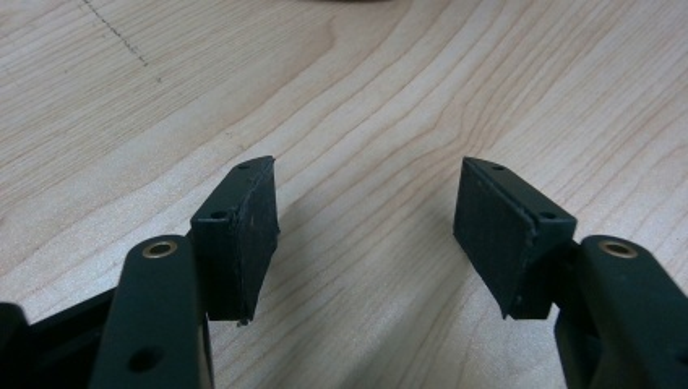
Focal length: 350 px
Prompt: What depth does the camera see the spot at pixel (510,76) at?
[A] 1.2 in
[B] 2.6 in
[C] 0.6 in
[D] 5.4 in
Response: D

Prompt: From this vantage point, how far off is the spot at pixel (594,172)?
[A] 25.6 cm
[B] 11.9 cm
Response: B

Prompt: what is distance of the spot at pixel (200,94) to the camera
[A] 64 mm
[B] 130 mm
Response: B

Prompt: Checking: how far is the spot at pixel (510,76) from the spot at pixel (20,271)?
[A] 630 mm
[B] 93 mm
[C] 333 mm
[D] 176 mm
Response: D

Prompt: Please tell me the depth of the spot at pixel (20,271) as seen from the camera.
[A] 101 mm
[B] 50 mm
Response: A

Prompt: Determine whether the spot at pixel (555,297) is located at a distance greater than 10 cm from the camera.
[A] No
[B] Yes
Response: A

